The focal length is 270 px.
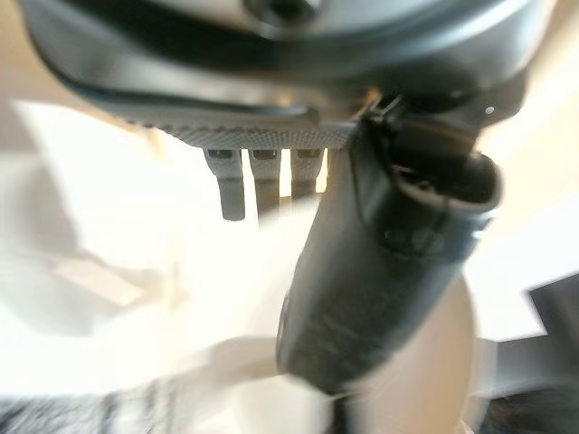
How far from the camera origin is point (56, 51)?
0.152 ft

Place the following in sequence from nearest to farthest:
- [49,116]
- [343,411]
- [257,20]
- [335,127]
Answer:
[257,20]
[335,127]
[343,411]
[49,116]

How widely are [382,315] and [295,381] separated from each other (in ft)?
0.166

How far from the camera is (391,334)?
0.230 feet

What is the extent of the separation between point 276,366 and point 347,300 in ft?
0.234

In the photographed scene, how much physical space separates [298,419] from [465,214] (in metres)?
0.090

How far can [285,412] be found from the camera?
0.324ft

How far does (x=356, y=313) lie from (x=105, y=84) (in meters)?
0.070

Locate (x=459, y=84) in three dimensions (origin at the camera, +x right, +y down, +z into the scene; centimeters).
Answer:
(2.8, -2.6, 5.0)

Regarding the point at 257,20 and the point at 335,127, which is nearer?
the point at 257,20

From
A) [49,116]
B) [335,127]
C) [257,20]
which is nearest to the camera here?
[257,20]

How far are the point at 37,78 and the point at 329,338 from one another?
164 mm

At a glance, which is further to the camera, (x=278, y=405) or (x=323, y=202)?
(x=278, y=405)

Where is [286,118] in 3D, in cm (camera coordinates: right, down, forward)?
(-0.3, -2.4, 6.1)

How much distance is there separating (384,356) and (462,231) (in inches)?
1.73

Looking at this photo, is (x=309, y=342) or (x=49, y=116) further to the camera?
(x=49, y=116)

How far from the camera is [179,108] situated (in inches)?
2.25

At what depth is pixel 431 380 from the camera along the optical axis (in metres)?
0.141

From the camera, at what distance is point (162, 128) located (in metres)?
0.067

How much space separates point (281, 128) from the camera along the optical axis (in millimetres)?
66

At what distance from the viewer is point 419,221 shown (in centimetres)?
4.9

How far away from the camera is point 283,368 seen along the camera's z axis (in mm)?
100

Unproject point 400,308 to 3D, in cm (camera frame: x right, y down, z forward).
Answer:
(2.2, 1.8, 6.3)
